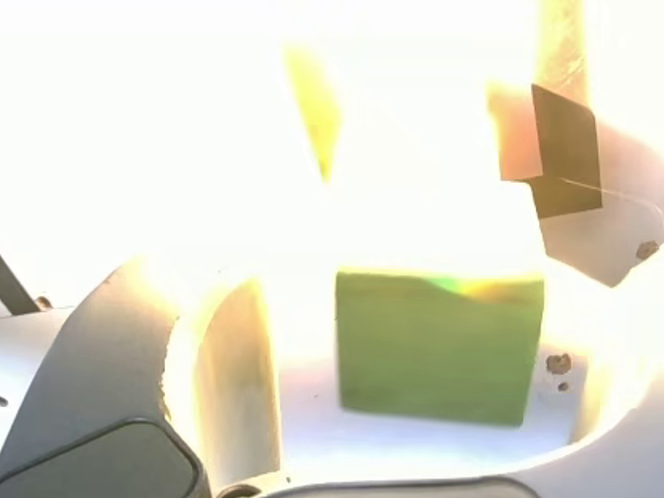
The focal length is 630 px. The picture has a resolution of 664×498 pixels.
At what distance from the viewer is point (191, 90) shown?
234 millimetres

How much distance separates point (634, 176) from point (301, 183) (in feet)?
0.39

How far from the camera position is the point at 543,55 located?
212 millimetres

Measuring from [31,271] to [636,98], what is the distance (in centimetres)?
26.9

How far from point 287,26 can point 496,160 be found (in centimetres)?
8.9

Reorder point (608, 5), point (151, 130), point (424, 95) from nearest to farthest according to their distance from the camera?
point (608, 5)
point (424, 95)
point (151, 130)

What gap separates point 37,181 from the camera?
0.27 meters

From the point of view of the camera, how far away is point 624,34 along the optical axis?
0.21 meters

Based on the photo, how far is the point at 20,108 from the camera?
0.25 metres

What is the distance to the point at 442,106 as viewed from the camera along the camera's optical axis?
226 millimetres

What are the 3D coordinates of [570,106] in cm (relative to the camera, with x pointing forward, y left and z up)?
(22.1, -7.9, 4.7)

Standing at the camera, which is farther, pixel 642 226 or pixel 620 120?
pixel 642 226

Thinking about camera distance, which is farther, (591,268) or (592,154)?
(591,268)

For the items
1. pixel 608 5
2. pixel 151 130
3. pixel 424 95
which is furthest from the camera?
pixel 151 130

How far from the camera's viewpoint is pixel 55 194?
10.64 inches

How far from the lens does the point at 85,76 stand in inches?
9.30

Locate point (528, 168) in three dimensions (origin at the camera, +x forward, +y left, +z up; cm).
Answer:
(23.5, -7.0, 2.8)

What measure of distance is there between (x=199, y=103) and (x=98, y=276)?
11.0 cm

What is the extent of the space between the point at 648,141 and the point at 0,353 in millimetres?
334

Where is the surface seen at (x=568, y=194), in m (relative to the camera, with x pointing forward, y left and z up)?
(0.239, -0.085, 0.019)

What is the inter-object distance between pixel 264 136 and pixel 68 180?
0.307 ft

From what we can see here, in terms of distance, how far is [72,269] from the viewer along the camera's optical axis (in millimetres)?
295

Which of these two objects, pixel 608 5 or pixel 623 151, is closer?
pixel 608 5
